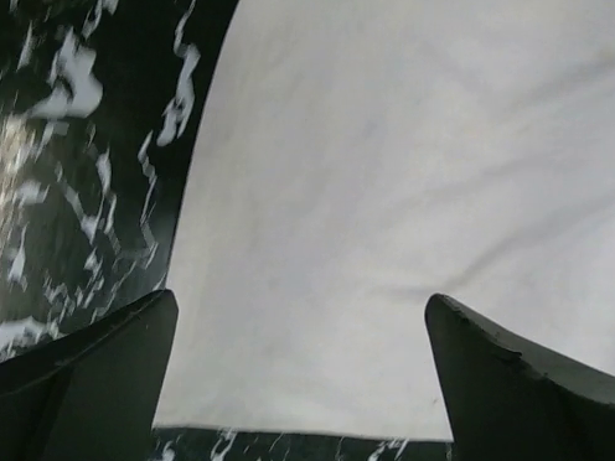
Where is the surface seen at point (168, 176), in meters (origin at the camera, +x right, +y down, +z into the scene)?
(-0.078, -0.030, 0.271)

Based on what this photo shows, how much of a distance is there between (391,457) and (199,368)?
0.178 meters

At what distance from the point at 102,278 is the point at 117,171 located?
2.39 inches

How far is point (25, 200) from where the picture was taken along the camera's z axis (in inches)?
9.81

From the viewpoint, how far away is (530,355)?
95 mm

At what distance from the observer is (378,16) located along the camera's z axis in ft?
0.962

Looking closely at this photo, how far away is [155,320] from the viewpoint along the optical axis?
0.127 metres

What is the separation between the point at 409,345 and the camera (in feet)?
1.168

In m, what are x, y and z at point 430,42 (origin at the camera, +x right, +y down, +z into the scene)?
(0.078, -0.119, 0.308)

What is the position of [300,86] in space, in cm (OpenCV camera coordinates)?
(-0.4, -8.5, 28.6)

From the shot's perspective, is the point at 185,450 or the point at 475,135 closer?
the point at 185,450

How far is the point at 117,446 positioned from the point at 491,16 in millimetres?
330

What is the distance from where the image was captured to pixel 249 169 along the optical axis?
286mm

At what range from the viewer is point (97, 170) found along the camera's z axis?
0.846 feet

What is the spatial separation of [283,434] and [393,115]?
22.9cm

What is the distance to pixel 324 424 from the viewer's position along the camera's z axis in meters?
0.345

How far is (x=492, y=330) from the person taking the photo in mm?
111

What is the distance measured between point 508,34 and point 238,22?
0.185 metres

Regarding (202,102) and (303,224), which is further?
(303,224)

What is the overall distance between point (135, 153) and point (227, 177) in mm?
52

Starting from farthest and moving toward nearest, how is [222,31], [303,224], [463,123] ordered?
[463,123], [303,224], [222,31]

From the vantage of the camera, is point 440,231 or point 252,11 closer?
point 252,11

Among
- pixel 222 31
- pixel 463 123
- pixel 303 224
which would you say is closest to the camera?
pixel 222 31
